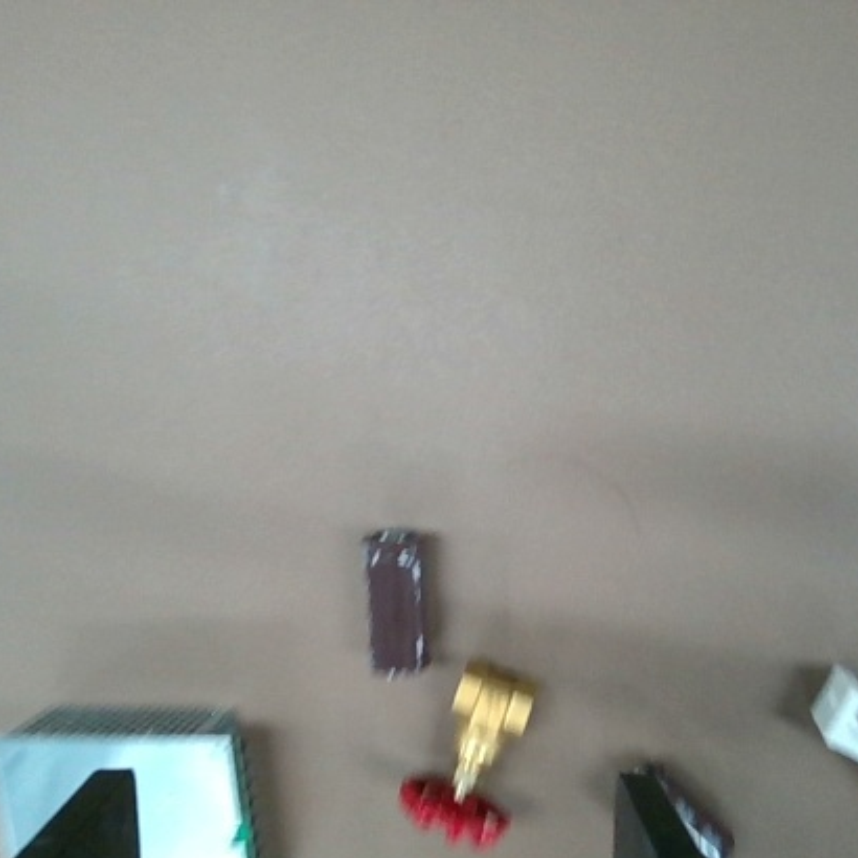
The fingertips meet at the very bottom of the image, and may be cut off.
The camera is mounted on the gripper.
Sideways distance, fingertips to the white curved clip? 18.1 cm to the right
how much further forward from the gripper tips to the white curved clip 16.6 cm
